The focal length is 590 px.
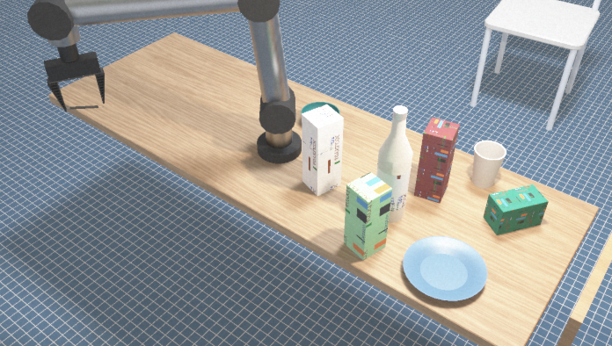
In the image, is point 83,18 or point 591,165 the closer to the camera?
point 83,18

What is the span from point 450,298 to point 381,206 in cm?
23.5

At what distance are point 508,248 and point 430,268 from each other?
19.9 cm

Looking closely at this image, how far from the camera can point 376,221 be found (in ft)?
4.14

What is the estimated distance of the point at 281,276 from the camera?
2136mm

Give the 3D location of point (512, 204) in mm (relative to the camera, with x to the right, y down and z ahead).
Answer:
(471, 71, 1338)

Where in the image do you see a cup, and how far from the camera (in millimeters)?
[486, 166], 1435 millimeters

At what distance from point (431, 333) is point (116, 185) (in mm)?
1422

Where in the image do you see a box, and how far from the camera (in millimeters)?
[322,149], 1388 millimeters

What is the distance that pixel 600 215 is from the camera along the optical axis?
2.35 metres

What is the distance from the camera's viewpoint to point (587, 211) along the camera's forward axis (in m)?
1.43

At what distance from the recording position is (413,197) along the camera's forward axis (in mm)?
1471

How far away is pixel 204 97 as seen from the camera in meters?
1.82

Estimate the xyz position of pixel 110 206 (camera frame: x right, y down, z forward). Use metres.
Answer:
(-0.794, 0.137, 2.416)

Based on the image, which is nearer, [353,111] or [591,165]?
[353,111]

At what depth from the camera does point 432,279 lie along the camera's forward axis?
1.27 metres

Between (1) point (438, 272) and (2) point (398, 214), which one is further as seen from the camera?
(2) point (398, 214)

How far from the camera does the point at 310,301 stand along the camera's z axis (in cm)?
204.9

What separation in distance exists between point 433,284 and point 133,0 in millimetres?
898
